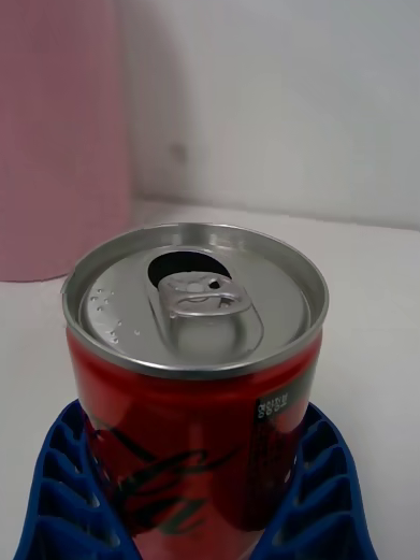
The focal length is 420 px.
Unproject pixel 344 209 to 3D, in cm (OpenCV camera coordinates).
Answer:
(11.7, -6.3, 37.3)

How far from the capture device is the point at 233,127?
36.0cm

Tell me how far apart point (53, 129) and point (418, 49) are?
0.840 feet

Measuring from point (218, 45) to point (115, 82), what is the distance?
9.3 cm

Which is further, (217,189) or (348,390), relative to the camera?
(217,189)

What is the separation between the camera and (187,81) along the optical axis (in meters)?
0.35

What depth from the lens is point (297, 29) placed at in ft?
1.00

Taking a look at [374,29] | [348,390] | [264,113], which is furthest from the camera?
[264,113]

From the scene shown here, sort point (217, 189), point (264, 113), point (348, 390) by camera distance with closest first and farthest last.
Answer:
point (348, 390), point (264, 113), point (217, 189)

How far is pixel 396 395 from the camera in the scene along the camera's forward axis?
0.22 meters

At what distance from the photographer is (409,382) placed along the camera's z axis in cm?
23.0

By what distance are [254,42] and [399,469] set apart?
0.30m

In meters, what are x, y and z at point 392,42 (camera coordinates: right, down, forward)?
(0.129, -0.168, 0.293)

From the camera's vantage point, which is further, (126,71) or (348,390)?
(126,71)

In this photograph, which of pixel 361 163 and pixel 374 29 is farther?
pixel 361 163

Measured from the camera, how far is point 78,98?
0.26 metres

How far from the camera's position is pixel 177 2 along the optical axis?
1.034 ft

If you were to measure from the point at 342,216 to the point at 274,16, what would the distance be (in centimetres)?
17.1

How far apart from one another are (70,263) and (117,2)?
21.5 centimetres

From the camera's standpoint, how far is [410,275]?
0.31m

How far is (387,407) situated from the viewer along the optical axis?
21.7 cm

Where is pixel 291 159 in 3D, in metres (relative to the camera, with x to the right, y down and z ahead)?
(0.070, -0.104, 0.362)

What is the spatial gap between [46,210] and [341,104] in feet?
0.77
